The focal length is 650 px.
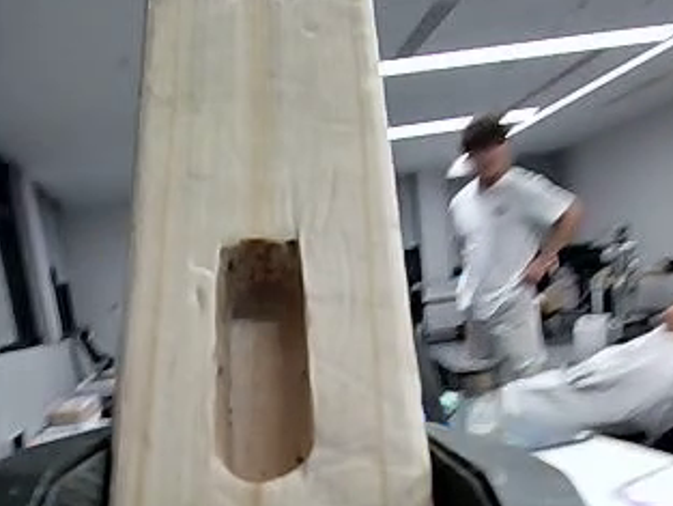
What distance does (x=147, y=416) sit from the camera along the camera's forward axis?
0.075 meters

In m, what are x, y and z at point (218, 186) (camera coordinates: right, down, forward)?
(-0.017, -0.010, 0.098)

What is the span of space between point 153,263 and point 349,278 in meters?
0.027

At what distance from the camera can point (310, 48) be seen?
0.116 meters

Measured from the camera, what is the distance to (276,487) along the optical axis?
72 millimetres

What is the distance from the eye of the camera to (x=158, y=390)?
0.078 m

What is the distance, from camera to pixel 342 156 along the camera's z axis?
10.3 centimetres

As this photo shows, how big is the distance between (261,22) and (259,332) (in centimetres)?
5.6

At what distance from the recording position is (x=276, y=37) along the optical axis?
0.382ft

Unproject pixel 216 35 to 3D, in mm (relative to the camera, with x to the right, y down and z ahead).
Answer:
(-20, -35, 116)

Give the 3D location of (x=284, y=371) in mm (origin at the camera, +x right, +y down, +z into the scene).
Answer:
(-7, 16, 86)

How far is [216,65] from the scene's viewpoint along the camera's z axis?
0.112 meters

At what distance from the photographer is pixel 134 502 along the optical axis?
2.73 inches

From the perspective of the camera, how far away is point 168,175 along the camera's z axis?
98 millimetres

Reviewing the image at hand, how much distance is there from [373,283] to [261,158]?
0.088 ft
